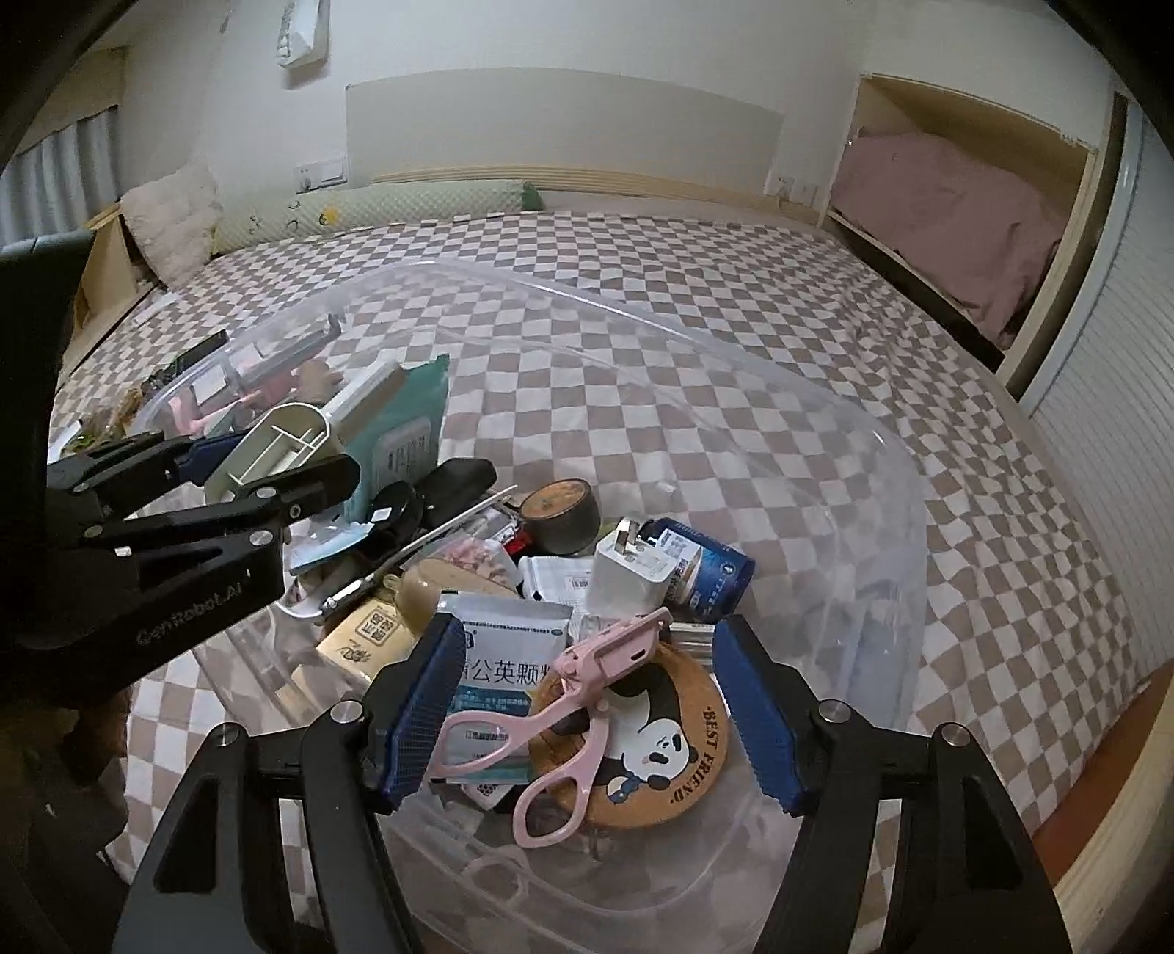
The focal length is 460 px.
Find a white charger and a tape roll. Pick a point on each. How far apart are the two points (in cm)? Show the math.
White charger: at (624, 573), depth ≈ 25.2 cm
Tape roll: at (562, 514), depth ≈ 31.0 cm
Offset across the image ≈ 5.0 cm
Depth offset = 31.0 - 25.2 = 5.8 cm
Total distance = sqrt(offset across the image^2 + depth offset^2) = sqrt(5.0^2 + 5.8^2) = 7.7 cm
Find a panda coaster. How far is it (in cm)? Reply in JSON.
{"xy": [661, 742], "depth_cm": 19.0}
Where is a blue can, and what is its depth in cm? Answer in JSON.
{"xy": [712, 573], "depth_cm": 26.2}
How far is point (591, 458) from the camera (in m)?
0.441
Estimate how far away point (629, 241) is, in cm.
83.2
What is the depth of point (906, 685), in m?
0.119
